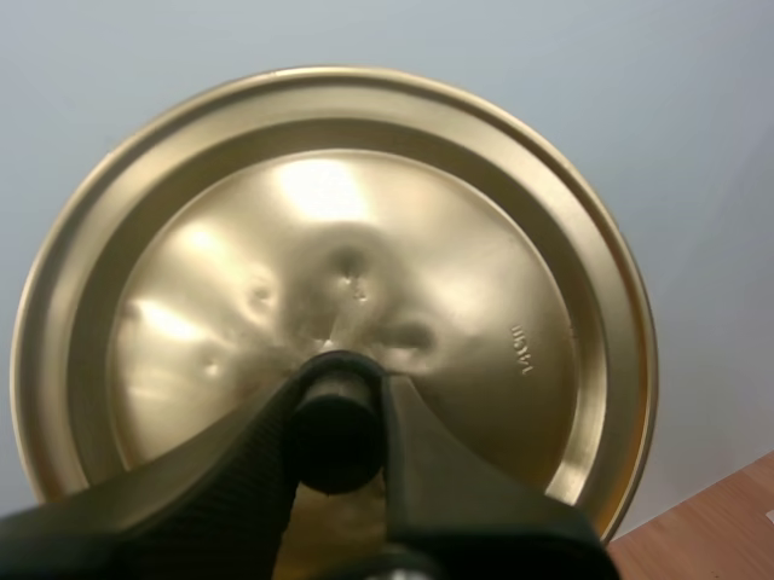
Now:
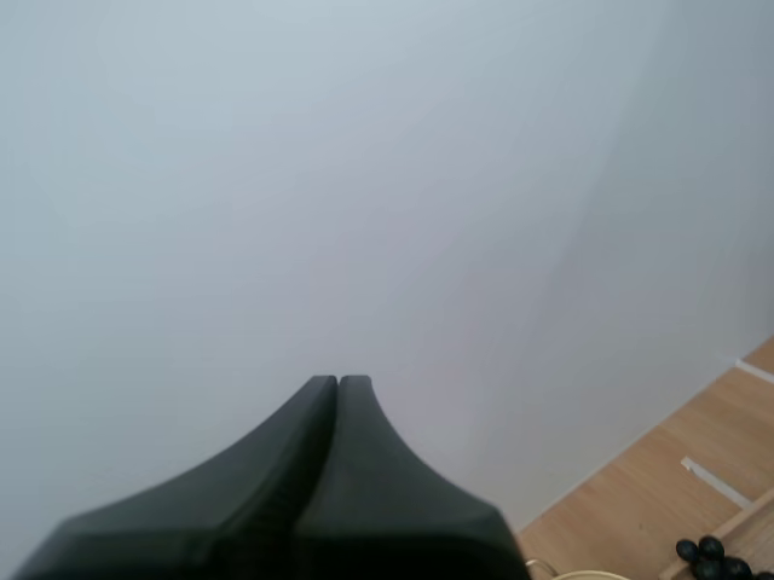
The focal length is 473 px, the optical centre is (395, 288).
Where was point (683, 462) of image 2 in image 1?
[769, 515]
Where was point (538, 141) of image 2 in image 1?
[657, 179]
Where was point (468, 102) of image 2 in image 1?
[590, 137]
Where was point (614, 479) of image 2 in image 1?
[689, 520]
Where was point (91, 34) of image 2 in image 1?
[233, 65]
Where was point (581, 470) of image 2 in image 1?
[652, 506]
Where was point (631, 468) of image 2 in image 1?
[708, 511]
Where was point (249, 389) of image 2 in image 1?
hidden
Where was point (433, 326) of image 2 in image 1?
hidden
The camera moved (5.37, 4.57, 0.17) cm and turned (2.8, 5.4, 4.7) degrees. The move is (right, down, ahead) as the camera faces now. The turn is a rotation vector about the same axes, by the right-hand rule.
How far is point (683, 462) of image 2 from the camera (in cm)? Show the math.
Same point in image 1: (769, 515)
Lens distortion: small
Without the rotation = (769, 515) rotated by (-2.8, -5.4, -4.7) degrees = (726, 499)
Disparity in x = 726 - 683 = 43 px
Pixels from centre = 726 - 395 = 331 px
Depth = (focal length * move right - pixels from centre * move ahead) / disparity = (473 * 5.37 - 331 * 0.17) / 43 = (2540.01 - 56.27) / 43 = 2483.74 / 43 = 57.8 cm
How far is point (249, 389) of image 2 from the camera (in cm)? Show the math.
Same point in image 1: hidden, so can't triangulate
Depth by eye ~ 43.1 cm
